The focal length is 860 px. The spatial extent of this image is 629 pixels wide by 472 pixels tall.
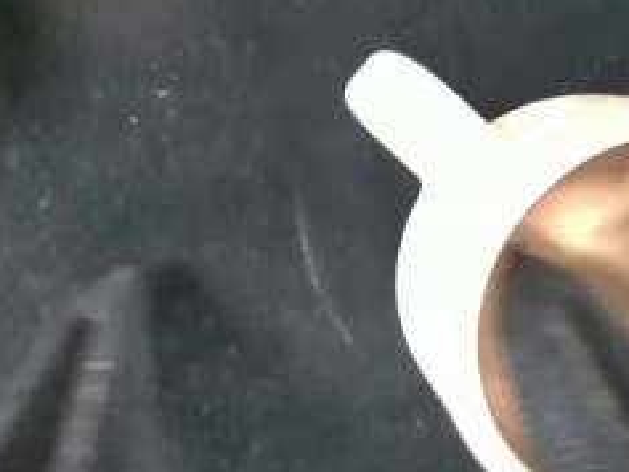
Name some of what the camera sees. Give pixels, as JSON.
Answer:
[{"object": "small cream cup", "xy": [441, 266]}]

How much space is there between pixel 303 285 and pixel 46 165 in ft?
0.14

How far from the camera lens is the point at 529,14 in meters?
0.13

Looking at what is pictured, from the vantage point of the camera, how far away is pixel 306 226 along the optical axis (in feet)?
0.44

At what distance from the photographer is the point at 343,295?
0.14 meters

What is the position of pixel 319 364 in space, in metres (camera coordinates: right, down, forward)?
(0.001, 0.021, 0.139)

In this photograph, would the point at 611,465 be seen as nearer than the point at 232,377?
Yes

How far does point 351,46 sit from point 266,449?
65 millimetres

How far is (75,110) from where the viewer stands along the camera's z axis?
12.8cm

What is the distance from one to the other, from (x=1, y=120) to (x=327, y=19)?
0.05 m

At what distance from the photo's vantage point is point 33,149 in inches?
5.03

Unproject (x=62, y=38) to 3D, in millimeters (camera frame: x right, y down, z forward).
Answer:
(-37, -29, 126)

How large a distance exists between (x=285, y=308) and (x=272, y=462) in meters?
0.03

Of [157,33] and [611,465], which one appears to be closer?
[611,465]

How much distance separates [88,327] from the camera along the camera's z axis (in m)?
0.10

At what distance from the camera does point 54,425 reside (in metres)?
0.09

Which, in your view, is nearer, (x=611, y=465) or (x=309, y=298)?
(x=611, y=465)

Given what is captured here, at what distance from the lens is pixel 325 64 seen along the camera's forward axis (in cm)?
13.1
